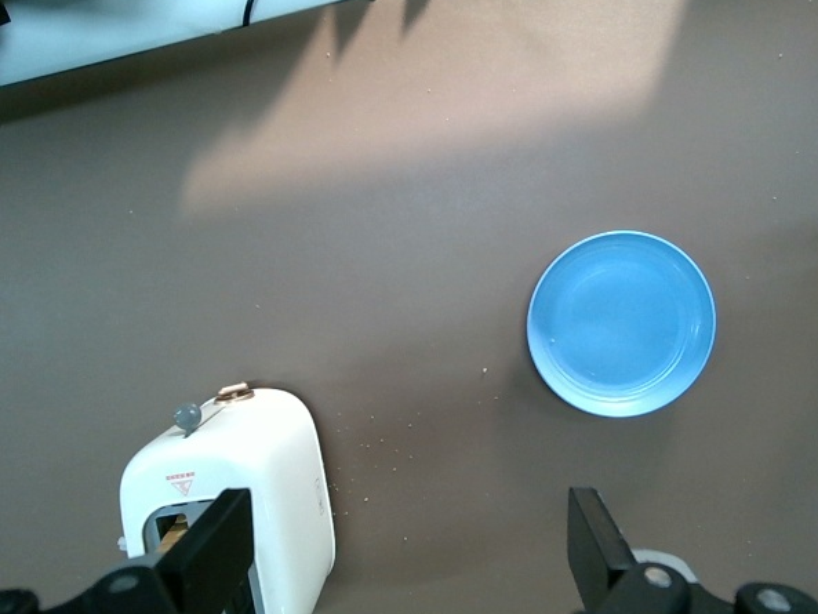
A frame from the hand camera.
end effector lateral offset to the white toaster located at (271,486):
13.6 centimetres to the left
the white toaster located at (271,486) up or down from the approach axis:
down
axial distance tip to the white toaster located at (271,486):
27.0 centimetres
